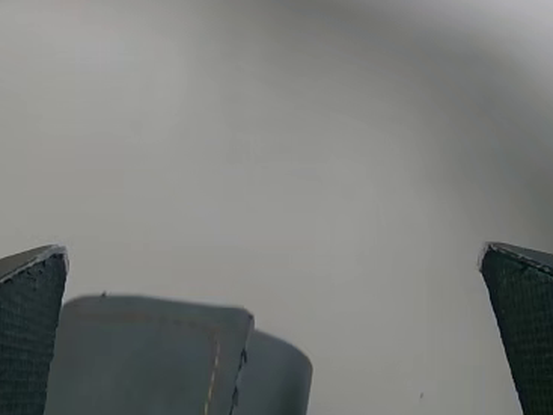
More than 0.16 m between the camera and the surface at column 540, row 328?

No

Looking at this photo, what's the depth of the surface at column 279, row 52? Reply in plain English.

Close to 0.242 m.

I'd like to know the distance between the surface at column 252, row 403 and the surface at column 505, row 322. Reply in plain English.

approx 0.053 m

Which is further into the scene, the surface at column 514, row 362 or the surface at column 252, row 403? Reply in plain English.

The surface at column 252, row 403, it's more distant.

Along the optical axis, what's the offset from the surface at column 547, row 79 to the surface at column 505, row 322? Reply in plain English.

Close to -0.152 m.

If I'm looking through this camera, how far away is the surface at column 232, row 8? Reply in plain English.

0.259 m, roughly.

